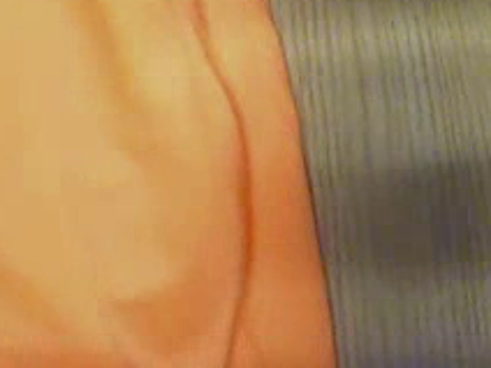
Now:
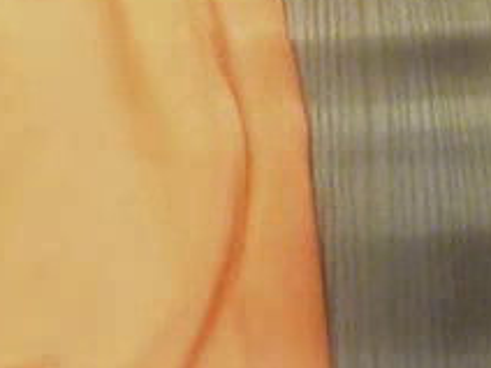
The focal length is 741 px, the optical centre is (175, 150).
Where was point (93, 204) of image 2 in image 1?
[85, 205]
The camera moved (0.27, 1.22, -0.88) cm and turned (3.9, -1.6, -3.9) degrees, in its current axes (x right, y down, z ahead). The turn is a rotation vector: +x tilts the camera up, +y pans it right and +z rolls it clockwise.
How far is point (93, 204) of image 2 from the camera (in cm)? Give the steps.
In image 1: (85, 205)
Lens distortion: too large to triangulate
Estimated depth ≈ 21.7 cm
